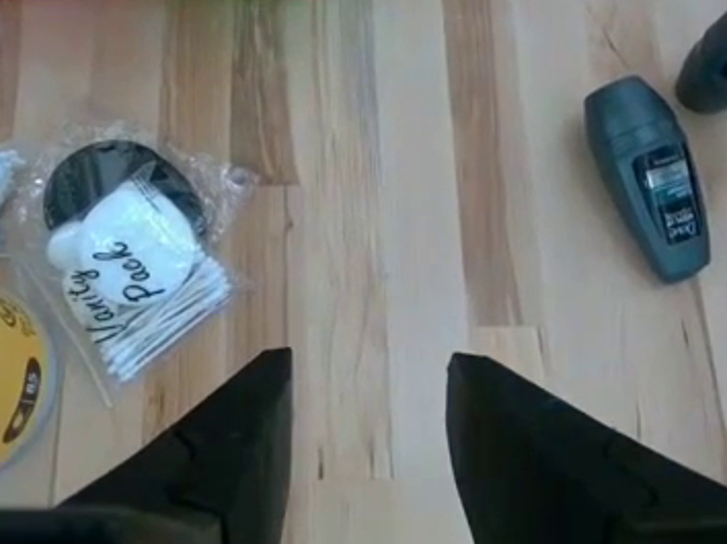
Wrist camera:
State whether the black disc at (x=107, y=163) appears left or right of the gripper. left
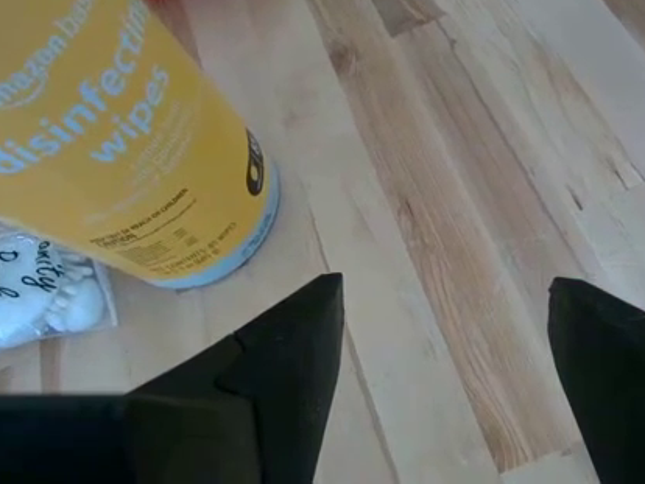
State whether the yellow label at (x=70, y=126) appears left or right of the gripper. left
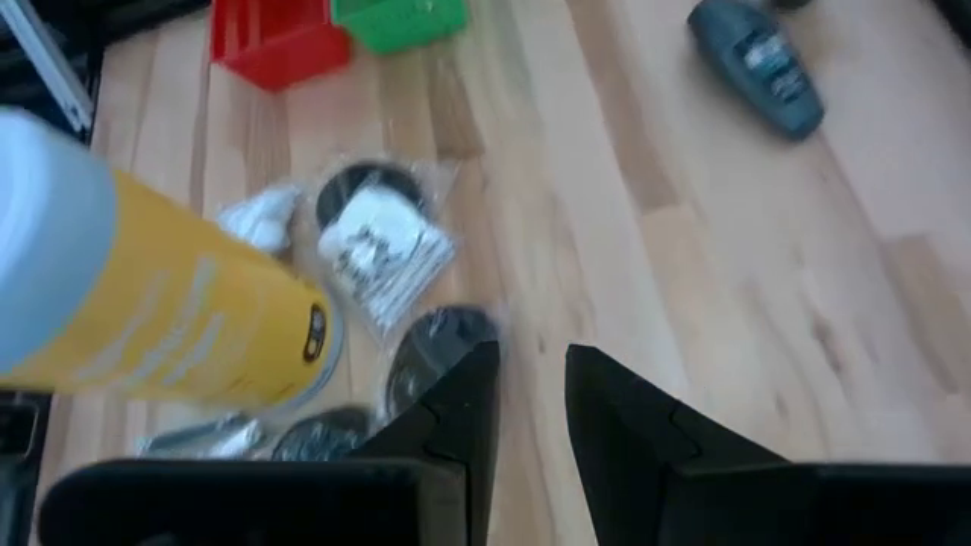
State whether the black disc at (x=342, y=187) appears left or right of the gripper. left
